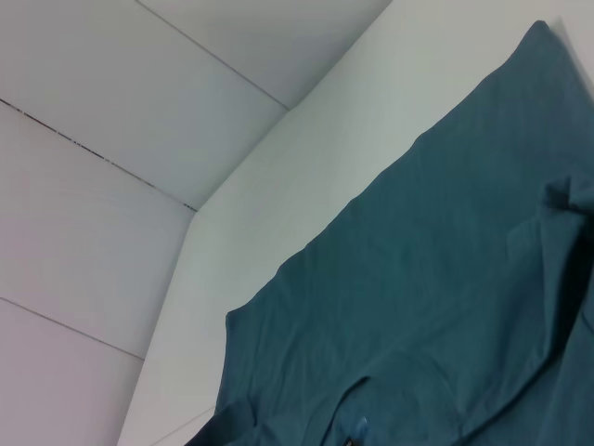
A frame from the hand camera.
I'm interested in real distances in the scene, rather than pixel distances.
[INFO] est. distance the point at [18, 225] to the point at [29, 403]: 0.325 meters
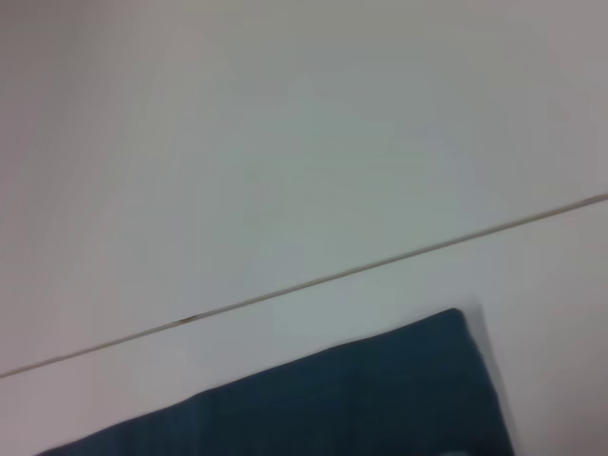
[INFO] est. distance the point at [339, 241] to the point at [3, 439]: 0.256 meters
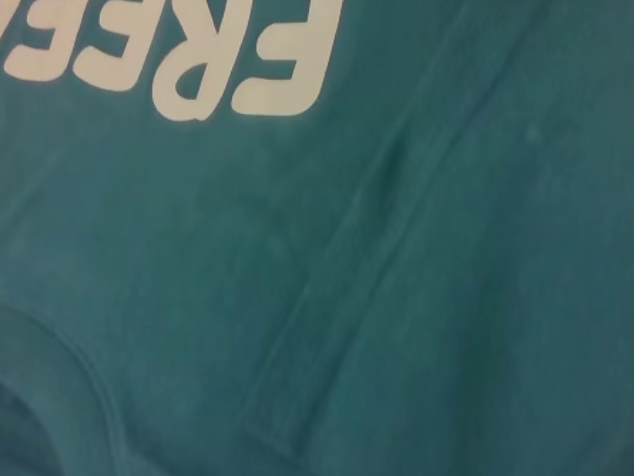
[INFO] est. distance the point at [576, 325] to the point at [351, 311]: 0.062 meters
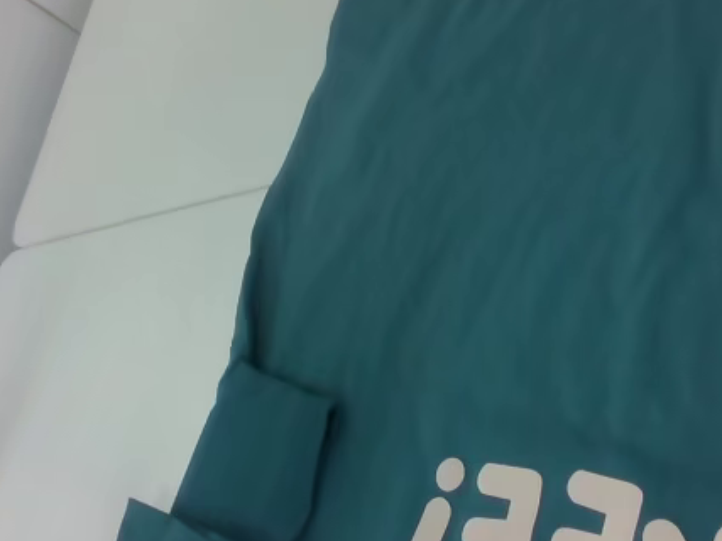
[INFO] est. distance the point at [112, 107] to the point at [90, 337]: 0.220 meters
